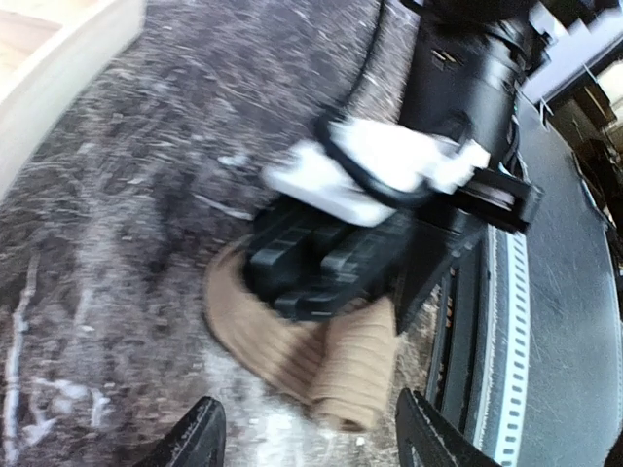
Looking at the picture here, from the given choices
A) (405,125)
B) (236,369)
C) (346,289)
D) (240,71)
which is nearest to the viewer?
(346,289)

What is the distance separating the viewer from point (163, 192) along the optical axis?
0.18 m

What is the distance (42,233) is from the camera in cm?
13.8

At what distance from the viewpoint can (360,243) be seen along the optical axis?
3.20 inches

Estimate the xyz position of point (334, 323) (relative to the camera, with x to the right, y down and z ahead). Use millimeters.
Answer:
(16, 45, 166)

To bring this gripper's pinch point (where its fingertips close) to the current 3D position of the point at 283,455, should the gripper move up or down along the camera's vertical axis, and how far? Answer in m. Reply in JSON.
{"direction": "down", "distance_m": 0.059}

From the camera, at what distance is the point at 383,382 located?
14.4cm

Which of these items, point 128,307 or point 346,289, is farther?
point 128,307

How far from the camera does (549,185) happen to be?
41.3 centimetres

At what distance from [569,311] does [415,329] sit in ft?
0.88

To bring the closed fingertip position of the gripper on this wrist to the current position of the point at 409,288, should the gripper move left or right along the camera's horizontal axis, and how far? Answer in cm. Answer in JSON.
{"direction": "right", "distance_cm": 4.7}

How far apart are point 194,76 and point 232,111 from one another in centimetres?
4.3

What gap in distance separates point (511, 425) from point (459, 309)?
0.380 feet

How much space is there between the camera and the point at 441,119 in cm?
11.6

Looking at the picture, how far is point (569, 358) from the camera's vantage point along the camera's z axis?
0.28 m

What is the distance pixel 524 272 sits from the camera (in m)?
0.29

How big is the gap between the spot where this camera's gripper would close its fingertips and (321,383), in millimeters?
45

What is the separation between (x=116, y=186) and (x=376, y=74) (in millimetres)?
275

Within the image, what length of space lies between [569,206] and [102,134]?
24.44 inches

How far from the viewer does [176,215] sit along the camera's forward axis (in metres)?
0.17

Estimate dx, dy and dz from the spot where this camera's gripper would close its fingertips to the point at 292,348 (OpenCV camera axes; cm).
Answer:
(-0.8, 0.6, 7.6)

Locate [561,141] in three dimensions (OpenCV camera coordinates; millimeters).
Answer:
(572, -207, 565)

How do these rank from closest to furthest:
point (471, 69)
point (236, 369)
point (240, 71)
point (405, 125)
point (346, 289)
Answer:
1. point (346, 289)
2. point (471, 69)
3. point (405, 125)
4. point (236, 369)
5. point (240, 71)

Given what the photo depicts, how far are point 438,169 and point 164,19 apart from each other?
0.28 meters

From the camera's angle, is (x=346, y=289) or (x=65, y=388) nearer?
(x=346, y=289)

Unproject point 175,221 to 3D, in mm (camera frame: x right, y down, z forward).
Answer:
(-69, -8, 173)

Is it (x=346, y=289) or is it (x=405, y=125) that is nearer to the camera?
(x=346, y=289)
